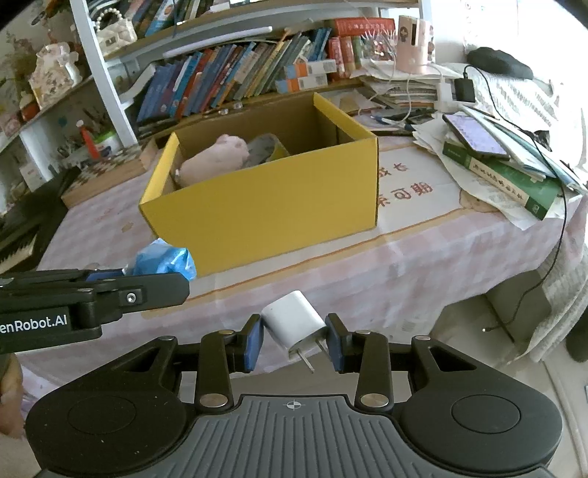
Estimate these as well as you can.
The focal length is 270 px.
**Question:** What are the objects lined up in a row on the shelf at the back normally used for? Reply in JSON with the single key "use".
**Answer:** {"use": "reading"}

**Question:** quick q: the point at x=188, y=103 farther from cam than the white plug at pixel x=294, y=322? Return a boolean.
**Answer:** true

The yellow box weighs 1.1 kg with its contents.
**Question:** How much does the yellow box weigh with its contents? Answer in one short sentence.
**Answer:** The yellow box weighs 1.1 kg with its contents.

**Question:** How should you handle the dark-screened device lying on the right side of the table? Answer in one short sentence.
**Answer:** Grip it gently by its edges and avoid pressing on or dropping its screen.

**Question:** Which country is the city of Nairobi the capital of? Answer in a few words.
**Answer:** Kenya

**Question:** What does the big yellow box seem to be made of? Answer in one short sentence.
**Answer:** It seems to be made of cardboard.

